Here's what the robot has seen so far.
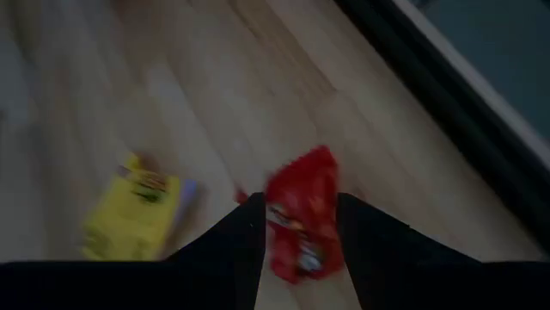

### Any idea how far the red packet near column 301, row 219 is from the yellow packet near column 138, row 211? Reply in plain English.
Just about 11.1 cm.

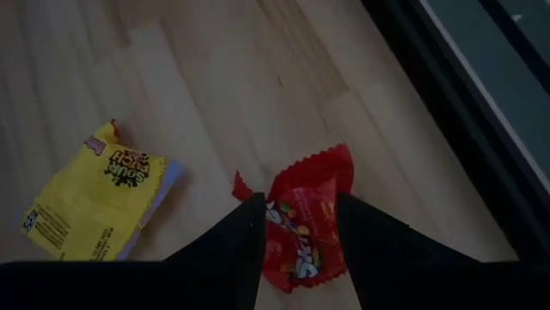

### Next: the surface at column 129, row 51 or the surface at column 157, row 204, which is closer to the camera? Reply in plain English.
the surface at column 157, row 204

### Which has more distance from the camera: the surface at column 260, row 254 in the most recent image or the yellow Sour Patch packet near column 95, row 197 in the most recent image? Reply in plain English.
The yellow Sour Patch packet near column 95, row 197 in the most recent image is the farther one.

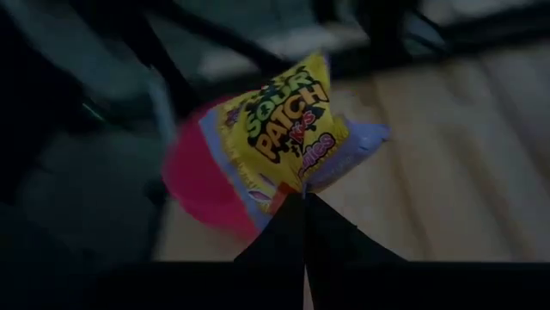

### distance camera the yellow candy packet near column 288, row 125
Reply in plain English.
The camera is 10.9 cm from the yellow candy packet near column 288, row 125.

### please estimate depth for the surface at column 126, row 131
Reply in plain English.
Depth: 57.8 cm.

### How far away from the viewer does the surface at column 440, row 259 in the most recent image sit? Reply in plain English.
Its depth is about 28.4 cm.

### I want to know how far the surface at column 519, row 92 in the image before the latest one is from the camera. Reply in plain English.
The depth is 17.5 cm.

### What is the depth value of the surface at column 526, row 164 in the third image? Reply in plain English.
31.5 cm, roughly.

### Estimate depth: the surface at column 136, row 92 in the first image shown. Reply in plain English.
About 22.4 cm from the camera.

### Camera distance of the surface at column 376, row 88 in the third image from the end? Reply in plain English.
18.8 cm.

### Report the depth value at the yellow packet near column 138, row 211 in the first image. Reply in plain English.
Its depth is about 18.4 cm.

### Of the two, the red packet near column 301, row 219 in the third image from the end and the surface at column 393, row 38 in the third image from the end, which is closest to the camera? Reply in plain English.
The red packet near column 301, row 219 in the third image from the end is in front.

